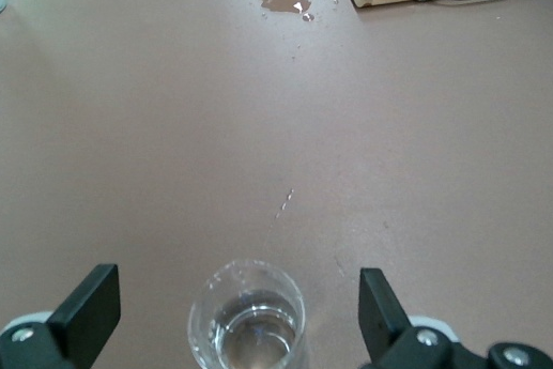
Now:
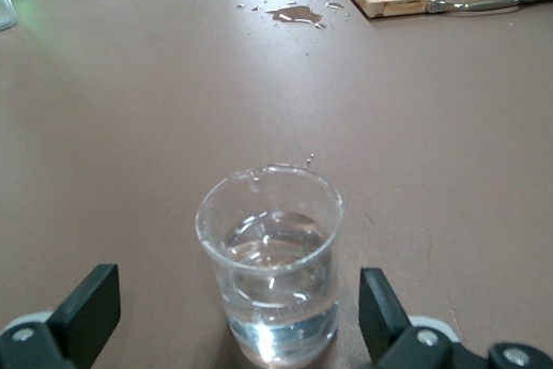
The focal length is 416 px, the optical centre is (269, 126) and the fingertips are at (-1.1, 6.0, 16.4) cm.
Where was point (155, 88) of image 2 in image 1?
[147, 99]
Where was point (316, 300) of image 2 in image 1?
[293, 363]
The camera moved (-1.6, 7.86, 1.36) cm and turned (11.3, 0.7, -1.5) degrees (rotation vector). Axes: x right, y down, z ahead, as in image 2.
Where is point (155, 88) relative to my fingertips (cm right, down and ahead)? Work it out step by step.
In image 1: (147, 99)
Lens distortion: small
With the camera's turn undone = (147, 99) rotated by (-11.3, -0.7, 1.5) degrees = (140, 178)
Shift in y = 178 - 88 = 90 px
Pixels from centre = 178 - 126 = 52 px
Depth = (focal length * move down - pixels from centre * move ahead) / shift = (416 * 7.86 - 52 * 1.36) / 90 = (3269.76 - 70.72) / 90 = 3199.04 / 90 = 35.5 cm
Right of the camera = (x - centre x) * depth / focal length = (155 - 269) * 35.5 / 416 = -9.7 cm
Down from the camera = (y - centre y) * depth / focal length = (88 - 126) * 35.5 / 416 = -3.2 cm
From the fingertips = (right, down, depth) - fingertips = (-9.7, -3.2, 35.5) - (-1.1, 6.0, 16.4) = (-8.6, -9.2, 19.1) cm
Would the fingertips close on that exact spot? no
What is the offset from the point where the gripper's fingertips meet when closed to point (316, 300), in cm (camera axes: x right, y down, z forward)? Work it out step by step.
In image 1: (293, 363)
Lens distortion: small
With the camera's turn undone = (293, 363) rotated by (-11.3, -0.7, 1.5) degrees = (283, 488)
Shift in y = 488 - 300 = 188 px
Pixels from centre = 488 - 126 = 362 px
Depth = (focal length * move down - pixels from centre * move ahead) / shift = (416 * 7.86 - 362 * 1.36) / 188 = (3269.76 - 492.32) / 188 = 2777.44 / 188 = 14.8 cm
Right of the camera = (x - centre x) * depth / focal length = (316 - 269) * 14.8 / 416 = 1.7 cm
Down from the camera = (y - centre y) * depth / focal length = (300 - 126) * 14.8 / 416 = 6.2 cm
From the fingertips = (right, down, depth) - fingertips = (1.7, 6.2, 14.8) - (-1.1, 6.0, 16.4) = (2.8, 0.2, -1.6) cm
Would the fingertips close on that exact spot? maybe
